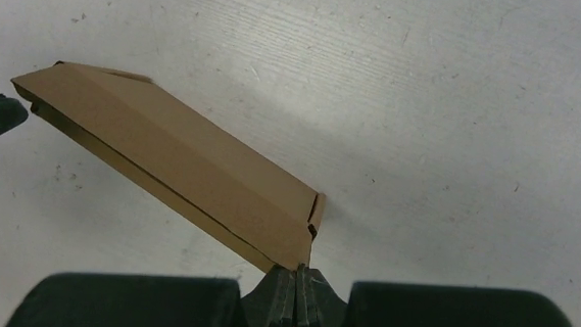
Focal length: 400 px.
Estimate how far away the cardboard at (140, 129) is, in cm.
16.3
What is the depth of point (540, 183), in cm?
22.0
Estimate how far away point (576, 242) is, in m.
0.218
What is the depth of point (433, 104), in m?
0.227
